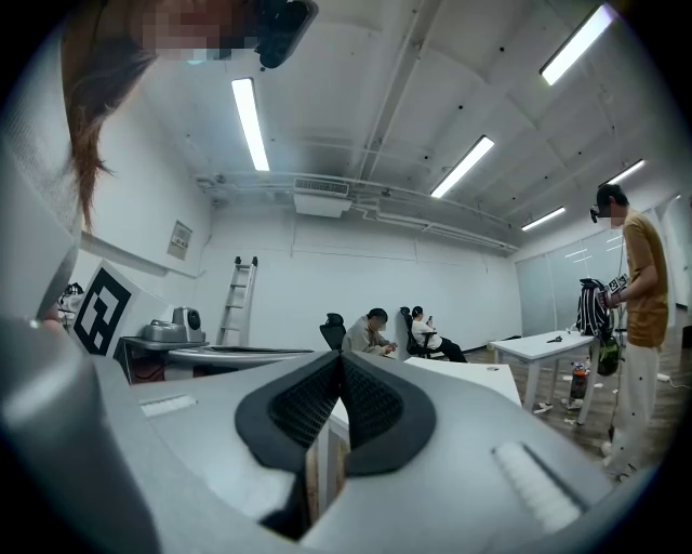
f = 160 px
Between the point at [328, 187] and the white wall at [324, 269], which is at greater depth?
white wall at [324, 269]
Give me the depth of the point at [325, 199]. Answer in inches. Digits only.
97.6
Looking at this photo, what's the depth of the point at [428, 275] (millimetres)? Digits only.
3146
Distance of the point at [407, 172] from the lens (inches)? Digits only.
105.8
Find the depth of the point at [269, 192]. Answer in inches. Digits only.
104.0
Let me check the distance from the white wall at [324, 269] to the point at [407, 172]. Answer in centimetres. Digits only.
238.8
